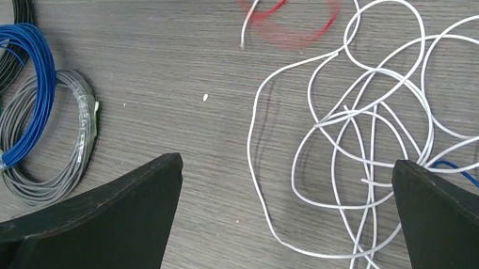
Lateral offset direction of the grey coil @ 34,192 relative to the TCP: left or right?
Left, I think.

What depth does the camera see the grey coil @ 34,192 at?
The depth is 32.0 centimeters.

